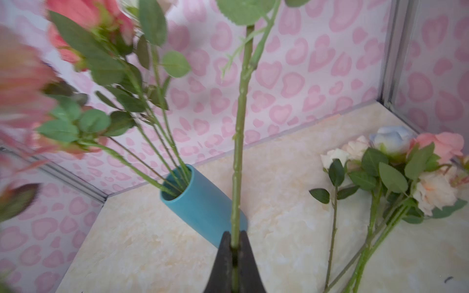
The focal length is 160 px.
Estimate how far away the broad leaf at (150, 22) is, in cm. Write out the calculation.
True size ~ 3.5 cm
Edge pixels: (140, 25), (165, 18)
Size in the image = sqrt((165 - 140)**2 + (25 - 18)**2) = 26 px
Depth = focal length * true size / size in the image = 160 * 3.5 / 26 = 21.5 cm
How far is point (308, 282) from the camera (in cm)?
29.2
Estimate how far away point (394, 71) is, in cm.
42.9
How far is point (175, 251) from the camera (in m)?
0.444
